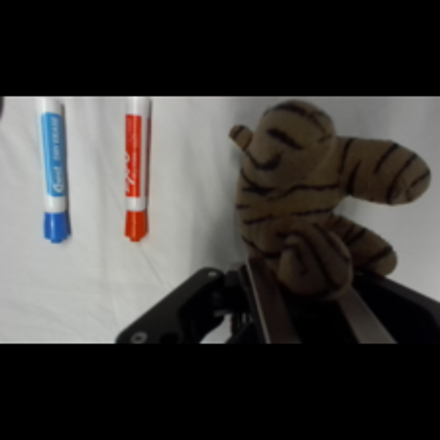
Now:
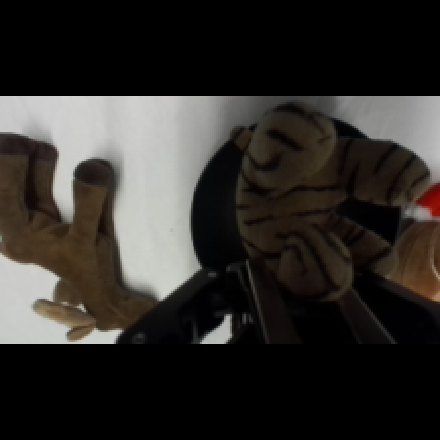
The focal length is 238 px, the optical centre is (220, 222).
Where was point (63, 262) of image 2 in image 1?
out of view
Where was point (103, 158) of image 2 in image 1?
out of view
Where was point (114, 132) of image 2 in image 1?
out of view
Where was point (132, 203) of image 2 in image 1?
out of view
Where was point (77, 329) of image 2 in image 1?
out of view
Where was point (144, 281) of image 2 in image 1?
out of view
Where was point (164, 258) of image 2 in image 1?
out of view
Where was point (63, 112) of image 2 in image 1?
out of view
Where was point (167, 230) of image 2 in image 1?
out of view
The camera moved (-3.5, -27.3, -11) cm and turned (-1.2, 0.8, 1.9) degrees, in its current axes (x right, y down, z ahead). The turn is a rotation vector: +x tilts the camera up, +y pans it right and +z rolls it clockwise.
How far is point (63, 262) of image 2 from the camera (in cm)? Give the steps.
Match in image 1: out of view, so can't triangulate
Estimated depth: about 22.9 cm
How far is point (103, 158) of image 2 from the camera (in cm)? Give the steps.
Match in image 1: out of view, so can't triangulate
Estimated depth: about 25.1 cm
